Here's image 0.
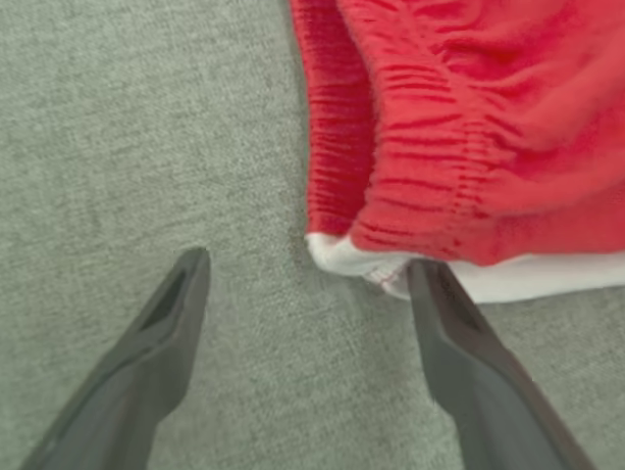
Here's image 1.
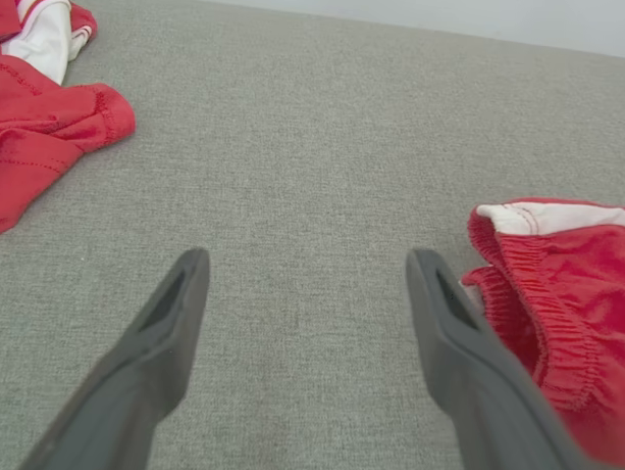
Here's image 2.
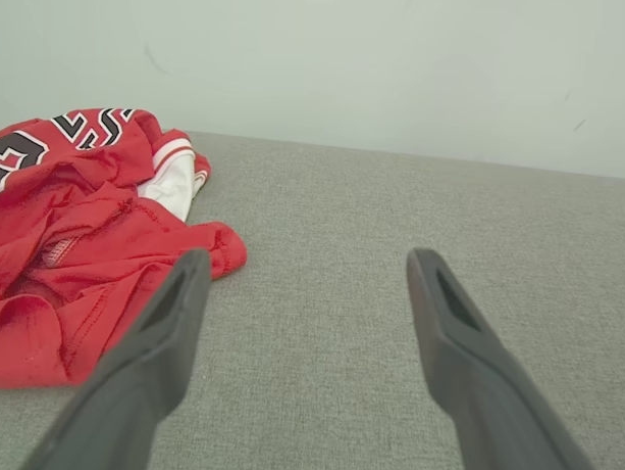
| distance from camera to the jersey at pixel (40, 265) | 30.3 centimeters |
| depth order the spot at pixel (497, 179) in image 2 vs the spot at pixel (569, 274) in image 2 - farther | The spot at pixel (497, 179) in image 2 |
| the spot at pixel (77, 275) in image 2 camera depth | 29.1 centimeters |
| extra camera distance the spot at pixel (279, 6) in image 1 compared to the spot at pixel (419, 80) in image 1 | 22.6 centimeters |
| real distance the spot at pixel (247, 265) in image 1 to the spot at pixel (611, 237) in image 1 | 17.0 centimeters |
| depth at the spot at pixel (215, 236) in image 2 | 33.1 centimeters |
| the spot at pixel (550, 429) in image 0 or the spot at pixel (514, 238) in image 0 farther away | The spot at pixel (514, 238) in image 0 |
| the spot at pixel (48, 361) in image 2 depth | 24.3 centimeters |
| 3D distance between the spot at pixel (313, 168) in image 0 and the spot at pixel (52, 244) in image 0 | 5.6 centimeters |
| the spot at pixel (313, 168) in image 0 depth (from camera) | 10.9 centimeters |
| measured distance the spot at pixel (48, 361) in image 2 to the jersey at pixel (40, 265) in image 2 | 8.3 centimeters |
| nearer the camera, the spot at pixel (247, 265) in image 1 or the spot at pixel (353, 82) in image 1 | The spot at pixel (247, 265) in image 1 |
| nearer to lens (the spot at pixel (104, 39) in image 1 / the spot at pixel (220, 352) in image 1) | The spot at pixel (220, 352) in image 1 |
